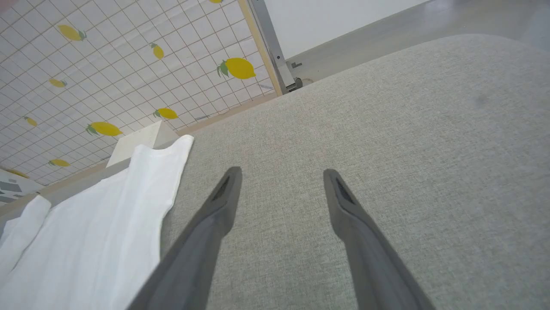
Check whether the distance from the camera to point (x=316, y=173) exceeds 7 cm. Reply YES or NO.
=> YES
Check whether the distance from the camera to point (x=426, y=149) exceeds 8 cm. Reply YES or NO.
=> YES
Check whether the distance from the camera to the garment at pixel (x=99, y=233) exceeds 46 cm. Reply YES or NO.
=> NO
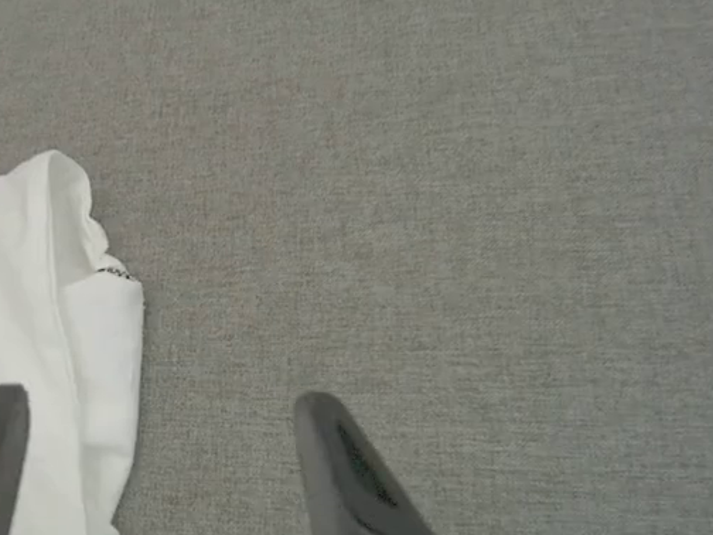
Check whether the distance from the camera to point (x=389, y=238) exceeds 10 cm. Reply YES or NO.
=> YES
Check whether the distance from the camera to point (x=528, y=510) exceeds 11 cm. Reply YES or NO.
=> YES
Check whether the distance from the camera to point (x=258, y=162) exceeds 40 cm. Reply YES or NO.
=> NO
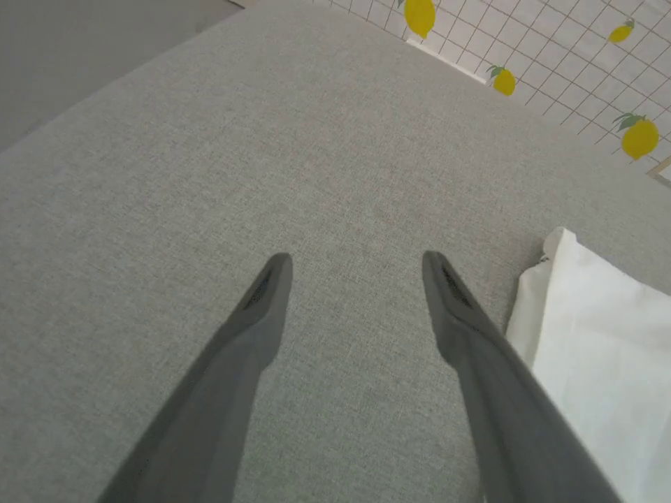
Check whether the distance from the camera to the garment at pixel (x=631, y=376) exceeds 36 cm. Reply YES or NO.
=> NO
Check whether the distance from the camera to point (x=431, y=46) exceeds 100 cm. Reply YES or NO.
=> NO
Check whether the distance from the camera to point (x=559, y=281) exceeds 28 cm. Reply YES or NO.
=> NO
